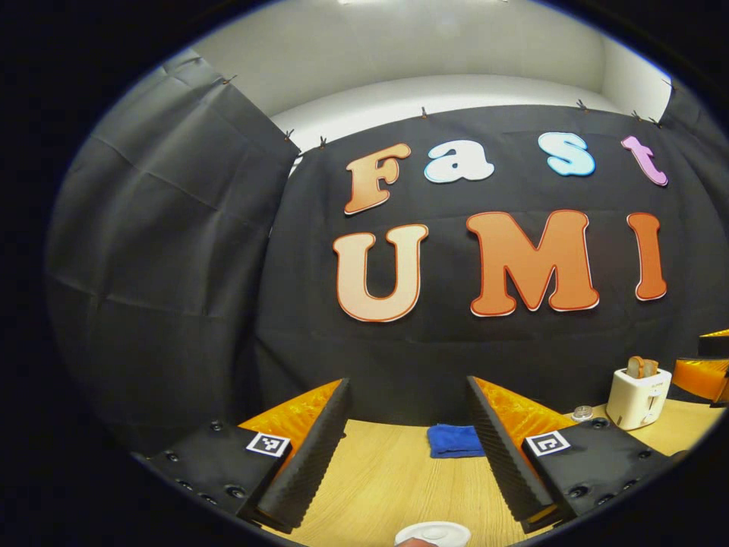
[request] Find the depth of point (389,407).
[reply] 25.6 inches
[request] Distance from camera: which is greater, point (420,144) or point (541,315)?
[reply] Point (420,144)
[request] Find which of point (553,406) and point (499,119) lies farther from the camera.
[reply] Point (499,119)
[request] Using depth, how far is point (499,119) from point (279,370)?
[reply] 57.9 inches
[request] Give the depth of point (279,370) relative to the camera.
[reply] 32.2 inches
[request] How far is point (420,144) away from point (380,248)?
[reply] 21.3 inches
[request] How far off is point (380,248) from whoever took this picture?
[reply] 31.4 inches
